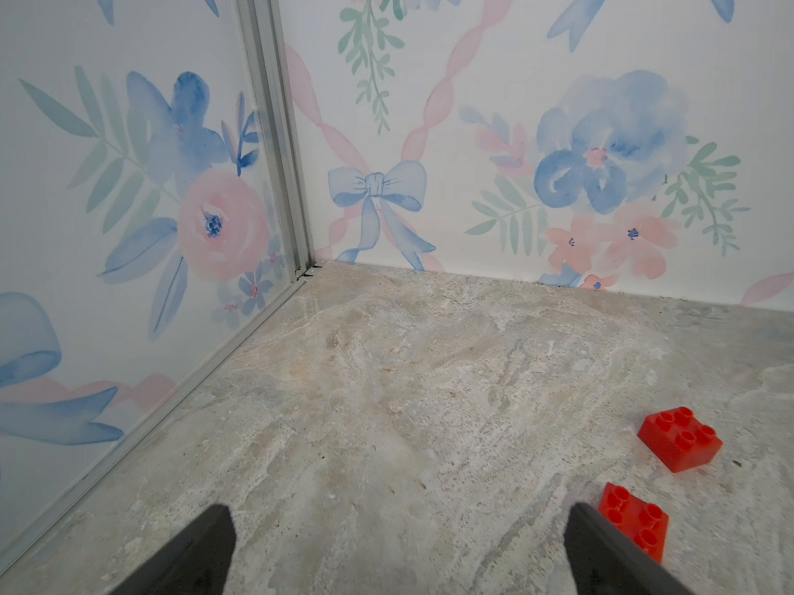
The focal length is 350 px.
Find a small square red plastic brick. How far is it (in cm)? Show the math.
Pixel: (684, 441)
Opposite edges: (659, 458), (697, 420)
Apparent span = sqrt((697 - 659)^2 + (458 - 420)^2) = 54 px
True span ≈ 3.7 cm
Distance from the camera = focal length * true span / apparent span = 350 * 3.7 / 54 = 24.0 cm
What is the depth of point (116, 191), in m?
0.291
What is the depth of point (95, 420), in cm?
29.5
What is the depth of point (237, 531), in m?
0.211
